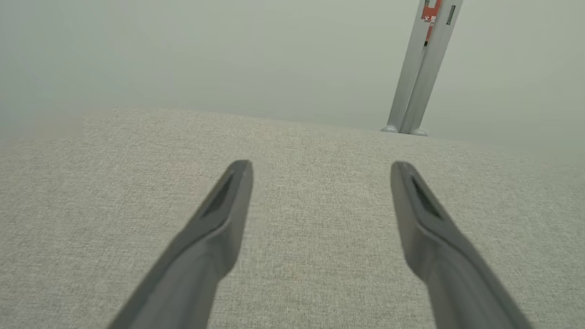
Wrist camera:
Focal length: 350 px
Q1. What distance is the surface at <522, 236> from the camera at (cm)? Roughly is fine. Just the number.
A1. 28

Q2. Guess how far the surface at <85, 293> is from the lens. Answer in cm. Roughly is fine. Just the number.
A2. 22

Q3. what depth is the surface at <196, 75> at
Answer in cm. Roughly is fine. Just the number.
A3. 72

